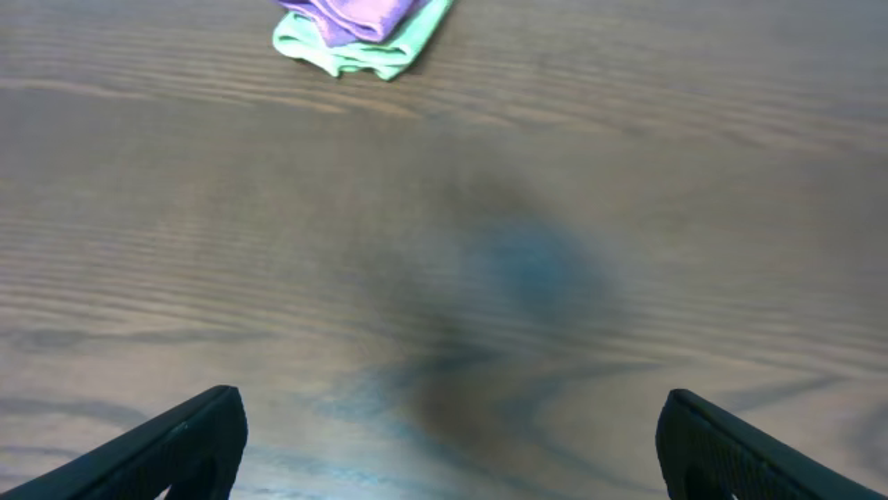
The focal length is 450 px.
> How much do the fingers need to go left or right to get in line with the lime-green cloth located at (390, 56)? Answer in millimeters. A rough figure will do.
left by 44 mm
> How distant is the mauve cloth located at (371, 22) from the gripper fingertips? Answer in millimeters. A rough figure will do.
307 mm
> How far should the end effector advance along its axis to be level with the lime-green cloth located at (390, 56)? Answer in millimeters. A rough figure will do.
310 mm
